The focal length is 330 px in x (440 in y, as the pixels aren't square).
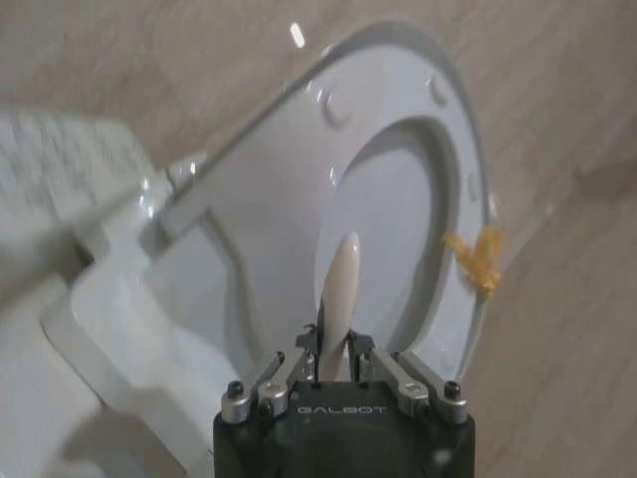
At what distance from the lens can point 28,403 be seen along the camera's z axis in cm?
23.0

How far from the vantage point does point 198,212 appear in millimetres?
324

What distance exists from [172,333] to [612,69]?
52.55 inches

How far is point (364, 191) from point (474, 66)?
56.8cm

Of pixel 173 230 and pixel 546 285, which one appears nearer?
pixel 173 230

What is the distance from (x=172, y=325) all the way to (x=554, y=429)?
0.643m

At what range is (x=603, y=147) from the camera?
97.6 cm

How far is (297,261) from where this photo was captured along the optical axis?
0.342 metres

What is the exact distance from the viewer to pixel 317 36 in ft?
2.047

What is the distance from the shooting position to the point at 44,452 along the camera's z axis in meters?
0.227

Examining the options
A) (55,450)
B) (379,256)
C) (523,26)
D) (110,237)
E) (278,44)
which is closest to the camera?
(55,450)

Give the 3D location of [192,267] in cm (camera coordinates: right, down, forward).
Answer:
(-13.2, 1.8, 33.7)

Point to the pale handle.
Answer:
[337,300]

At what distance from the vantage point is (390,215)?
1.411 ft

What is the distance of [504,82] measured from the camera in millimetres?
827

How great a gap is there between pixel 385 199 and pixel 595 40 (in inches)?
38.74

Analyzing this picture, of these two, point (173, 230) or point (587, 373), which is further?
point (587, 373)

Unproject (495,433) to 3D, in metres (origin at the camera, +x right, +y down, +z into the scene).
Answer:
(0.339, 0.274, 0.621)
